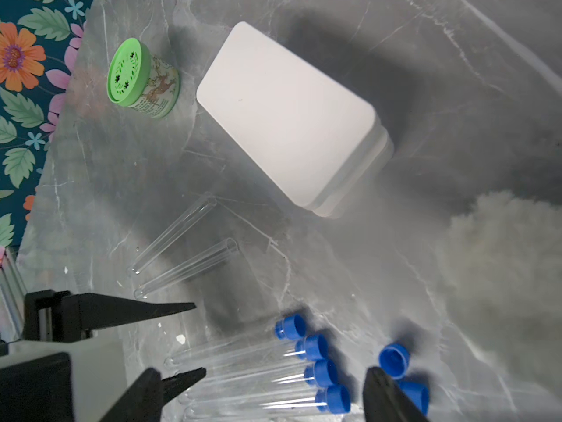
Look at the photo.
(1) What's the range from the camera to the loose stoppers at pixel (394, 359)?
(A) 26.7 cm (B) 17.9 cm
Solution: (B)
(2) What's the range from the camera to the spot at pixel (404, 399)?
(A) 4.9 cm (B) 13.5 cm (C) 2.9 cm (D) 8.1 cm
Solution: (D)
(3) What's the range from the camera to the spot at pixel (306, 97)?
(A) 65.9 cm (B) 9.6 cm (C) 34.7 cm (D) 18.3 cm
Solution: (D)
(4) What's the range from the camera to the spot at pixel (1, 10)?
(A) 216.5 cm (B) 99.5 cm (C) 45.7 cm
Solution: (C)
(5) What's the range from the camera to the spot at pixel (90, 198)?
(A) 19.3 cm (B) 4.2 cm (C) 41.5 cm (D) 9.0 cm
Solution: (C)
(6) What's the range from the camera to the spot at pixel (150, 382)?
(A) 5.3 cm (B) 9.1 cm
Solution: (B)
